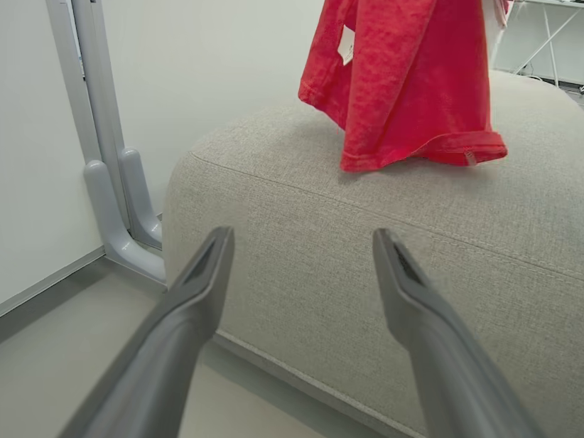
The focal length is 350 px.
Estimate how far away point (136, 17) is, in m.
0.560
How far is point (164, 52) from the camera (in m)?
0.628
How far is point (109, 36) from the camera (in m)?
0.533
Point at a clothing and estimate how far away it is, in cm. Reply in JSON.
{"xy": [404, 97], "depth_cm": 32.0}
